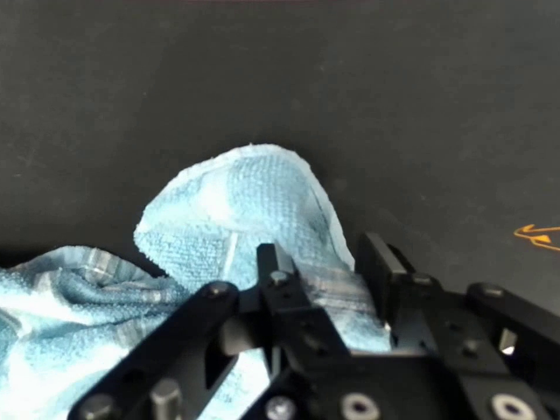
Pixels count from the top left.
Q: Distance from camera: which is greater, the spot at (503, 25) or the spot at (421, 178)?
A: The spot at (421, 178).
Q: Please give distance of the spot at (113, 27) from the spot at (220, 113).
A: 0.049 m.
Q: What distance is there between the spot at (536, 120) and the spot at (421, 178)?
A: 0.047 m.
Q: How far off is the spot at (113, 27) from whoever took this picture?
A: 0.139 m.
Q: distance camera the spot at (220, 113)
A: 0.161 m.
